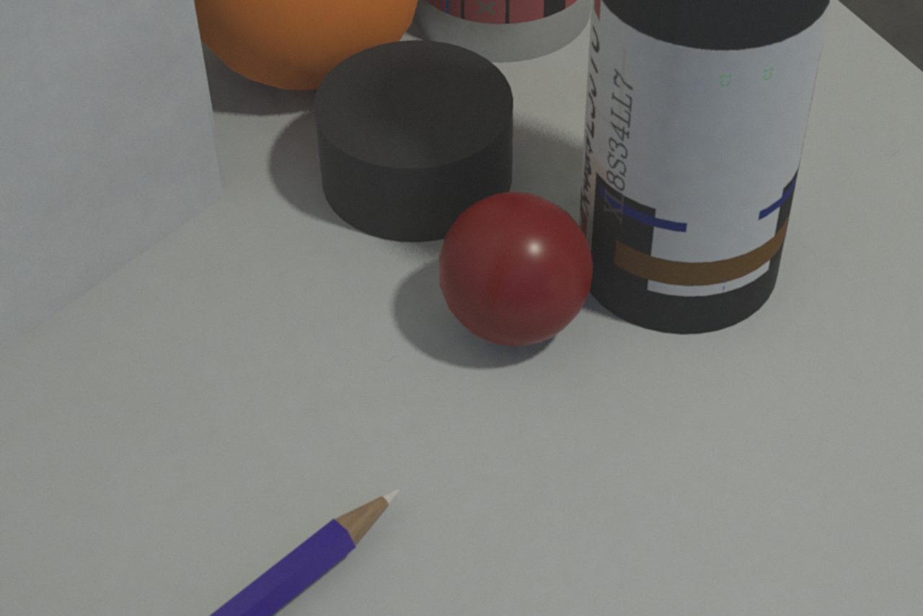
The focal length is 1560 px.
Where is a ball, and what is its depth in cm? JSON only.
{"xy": [515, 269], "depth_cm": 38.4}
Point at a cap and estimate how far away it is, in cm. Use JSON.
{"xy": [413, 138], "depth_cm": 42.7}
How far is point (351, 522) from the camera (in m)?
0.364
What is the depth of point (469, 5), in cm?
47.9
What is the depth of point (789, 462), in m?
0.385
